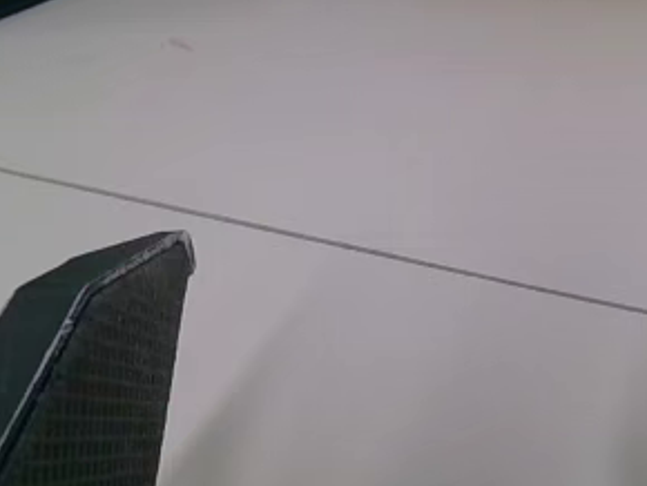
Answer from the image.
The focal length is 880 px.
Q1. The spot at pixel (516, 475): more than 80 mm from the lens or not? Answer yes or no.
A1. Yes

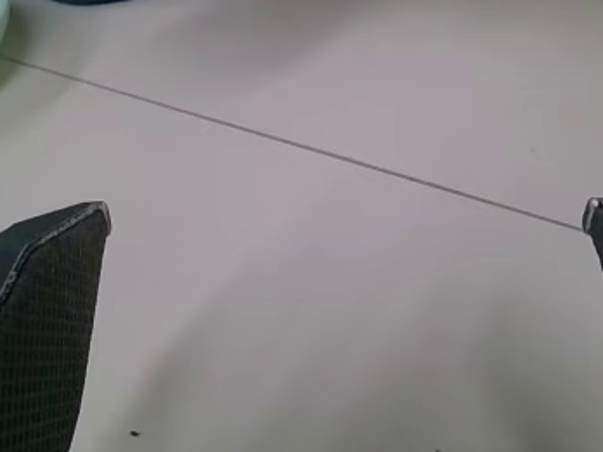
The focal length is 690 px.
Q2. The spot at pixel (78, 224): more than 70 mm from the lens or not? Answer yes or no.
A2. Yes

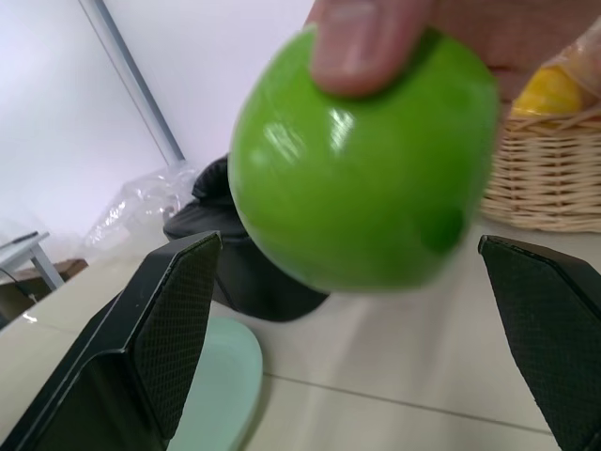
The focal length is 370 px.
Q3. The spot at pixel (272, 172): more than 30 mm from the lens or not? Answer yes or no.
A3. Yes

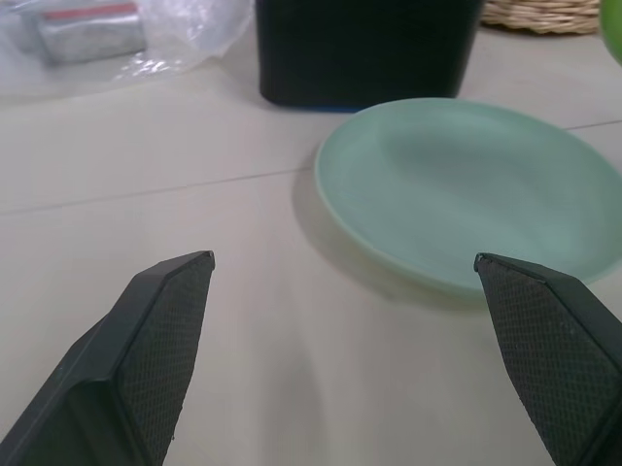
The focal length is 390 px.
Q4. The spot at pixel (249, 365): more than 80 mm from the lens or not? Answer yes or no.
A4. Yes

